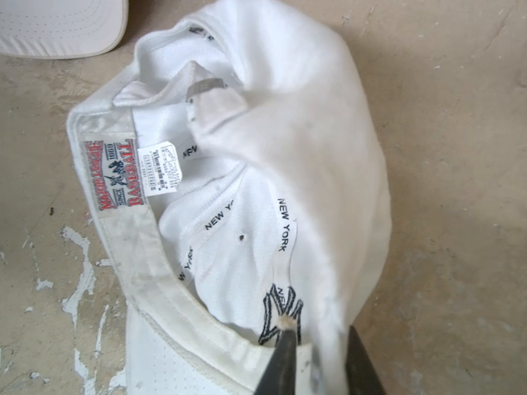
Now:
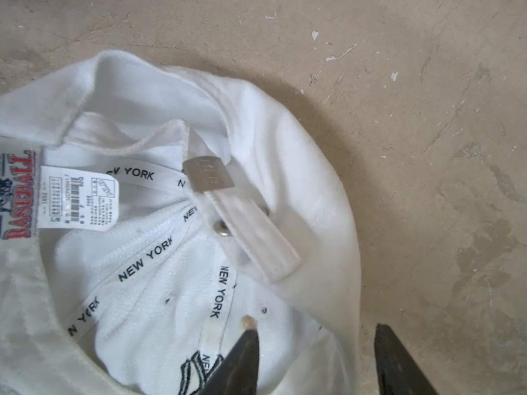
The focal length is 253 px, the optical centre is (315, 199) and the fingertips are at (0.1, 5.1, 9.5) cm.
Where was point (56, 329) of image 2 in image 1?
[169, 272]
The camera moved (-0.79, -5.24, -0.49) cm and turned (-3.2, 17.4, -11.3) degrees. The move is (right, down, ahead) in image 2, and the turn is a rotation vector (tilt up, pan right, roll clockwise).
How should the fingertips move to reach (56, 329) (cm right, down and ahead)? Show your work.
Same point in image 1: (169, 272)
Lens distortion: small
With the camera's turn undone = (169, 272) rotated by (3.2, -17.4, 11.3) degrees = (29, 229)
Parallax in y = 229 − 329 = -100 px
Pixels from centre = 229 − 199 = 30 px
Depth = (focal length × move down − pixels from centre × move ahead) ÷ parallax = (253 × (-5.24) − 30 × (-0.49)) ÷ (-100) = (-1325.72 − (-14.7)) ÷ (-100) = -1311.02 ÷ (-100) = 13.1 cm
Right of the camera ≈ -13.5 cm
Down from the camera ≈ 6.3 cm
From the fingertips = (right, down, depth) − fingertips = (-13.5, 6.3, 13.1) − (0.1, 5.1, 9.5) = (-13.6, 1.2, 3.6) cm
Between the fingers? no
